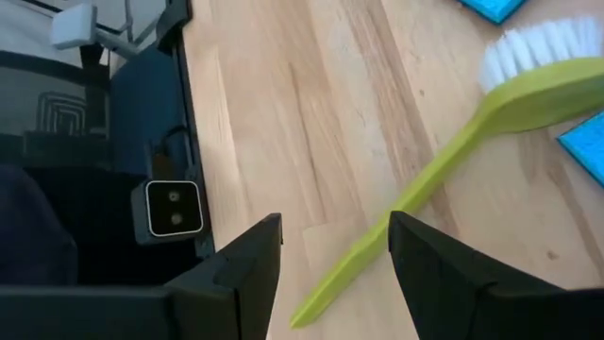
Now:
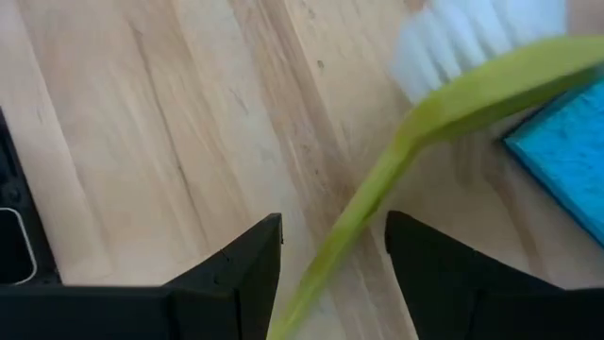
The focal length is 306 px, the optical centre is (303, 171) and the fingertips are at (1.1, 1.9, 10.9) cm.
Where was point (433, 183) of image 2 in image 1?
[503, 177]
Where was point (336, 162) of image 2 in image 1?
[428, 160]
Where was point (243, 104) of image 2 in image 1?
[362, 119]
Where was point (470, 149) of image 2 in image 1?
[534, 152]
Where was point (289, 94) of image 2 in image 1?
[396, 113]
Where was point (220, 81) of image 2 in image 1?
[348, 103]
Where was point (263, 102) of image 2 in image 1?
[378, 117]
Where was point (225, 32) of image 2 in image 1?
[355, 70]
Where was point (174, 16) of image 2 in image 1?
[320, 60]
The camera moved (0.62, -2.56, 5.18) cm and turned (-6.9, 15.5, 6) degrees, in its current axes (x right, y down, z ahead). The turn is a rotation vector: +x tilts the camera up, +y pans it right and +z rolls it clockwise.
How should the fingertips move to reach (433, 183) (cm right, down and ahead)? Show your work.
Match in image 1: (503, 177)
Lens distortion: small
With the camera's turn undone = (503, 177) rotated by (6.9, -15.5, -6) degrees = (399, 127)
Shift in y = 127 − 183 = -56 px
Pixels from centre = 127 − 171 = -44 px
Depth = (focal length × move down − pixels from centre × move ahead) / shift = (306 × (-2.56) − (-44) × 5.18) / (-56) = (-783.36 − (-227.92)) / (-56) = -555.44 / (-56) = 9.9 cm
Right of the camera = (x − centre x) × depth / focal length = (433 − 303) × 9.9 / 306 = 4.2 cm
Down from the camera = (y − centre y) × depth / focal length = (183 − 171) × 9.9 / 306 = 0.4 cm
Offset = (right, down, depth) − fingertips = (4.2, 0.4, 9.9) − (1.1, 1.9, 10.9) = (3.1, -1.5, -1.0) cm
Would closing now pinch that exact spot? maybe
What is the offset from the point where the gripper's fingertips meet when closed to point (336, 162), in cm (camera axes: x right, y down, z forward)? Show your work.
Match in image 1: (428, 160)
Lens distortion: small
With the camera's turn undone = (428, 160) rotated by (6.9, -15.5, -6) degrees = (337, 116)
Shift in y = 116 − 162 = -46 px
Pixels from centre = 116 − 171 = -55 px
Depth = (focal length × move down − pixels from centre × move ahead) / shift = (306 × (-2.56) − (-55) × 5.18) / (-46) = (-783.36 − (-284.9)) / (-46) = -498.46 / (-46) = 10.8 cm
Right of the camera = (x − centre x) × depth / focal length = (336 − 303) × 10.8 / 306 = 1.2 cm
Down from the camera = (y − centre y) × depth / focal length = (162 − 171) × 10.8 / 306 = -0.3 cm
Offset = (right, down, depth) − fingertips = (1.2, -0.3, 10.8) − (1.1, 1.9, 10.9) = (0.1, -2.2, -0.1) cm
Would closing now pinch that exact spot? no
